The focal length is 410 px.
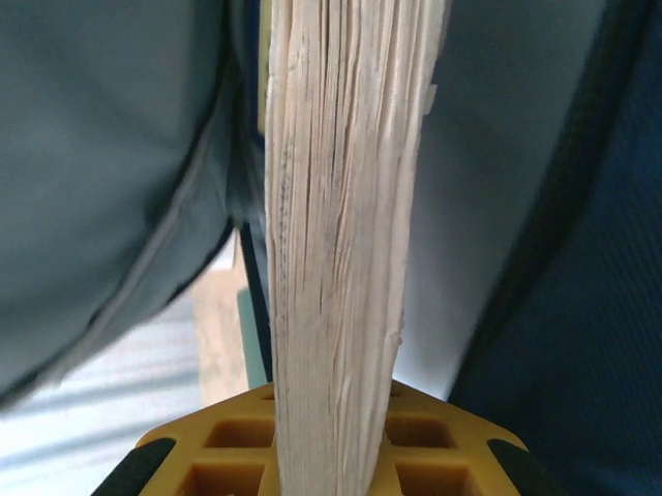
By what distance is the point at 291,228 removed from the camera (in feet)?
0.178

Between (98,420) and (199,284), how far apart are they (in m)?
0.269

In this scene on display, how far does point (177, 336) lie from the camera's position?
721 mm

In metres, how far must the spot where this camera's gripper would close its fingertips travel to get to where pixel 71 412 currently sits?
0.711

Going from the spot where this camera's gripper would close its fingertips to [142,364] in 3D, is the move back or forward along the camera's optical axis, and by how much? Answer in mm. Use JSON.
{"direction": "forward", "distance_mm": 595}

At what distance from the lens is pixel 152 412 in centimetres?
68.9

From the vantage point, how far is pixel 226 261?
0.520 m

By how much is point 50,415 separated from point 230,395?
31.1cm

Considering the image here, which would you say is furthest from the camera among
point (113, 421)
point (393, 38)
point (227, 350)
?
point (113, 421)

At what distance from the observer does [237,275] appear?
0.488m

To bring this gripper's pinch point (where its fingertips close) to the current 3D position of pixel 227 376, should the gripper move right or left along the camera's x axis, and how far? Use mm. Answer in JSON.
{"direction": "left", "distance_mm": 138}

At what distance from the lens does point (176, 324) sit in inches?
28.44

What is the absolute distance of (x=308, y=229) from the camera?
0.176 ft

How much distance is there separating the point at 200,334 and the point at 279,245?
26.35 inches

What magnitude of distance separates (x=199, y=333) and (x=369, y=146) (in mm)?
687

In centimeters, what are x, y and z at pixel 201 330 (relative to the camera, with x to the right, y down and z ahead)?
(-20.9, 13.9, 66.6)

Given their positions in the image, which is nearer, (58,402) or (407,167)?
(407,167)

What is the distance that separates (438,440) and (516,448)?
0.012 m

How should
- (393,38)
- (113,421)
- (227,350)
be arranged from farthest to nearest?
(113,421)
(227,350)
(393,38)

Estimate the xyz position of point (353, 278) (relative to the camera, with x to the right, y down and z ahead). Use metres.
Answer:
(0.003, 0.004, 0.053)

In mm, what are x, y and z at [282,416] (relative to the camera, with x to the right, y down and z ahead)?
(-6, 24, 57)

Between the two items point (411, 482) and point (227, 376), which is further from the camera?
point (227, 376)

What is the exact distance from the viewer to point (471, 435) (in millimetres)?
65

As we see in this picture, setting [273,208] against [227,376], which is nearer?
[273,208]

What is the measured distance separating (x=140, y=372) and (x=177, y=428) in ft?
2.327

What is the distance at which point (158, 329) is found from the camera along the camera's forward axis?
707 mm

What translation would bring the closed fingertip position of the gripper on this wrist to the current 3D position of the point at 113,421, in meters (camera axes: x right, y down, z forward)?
(-0.352, 0.253, 0.565)
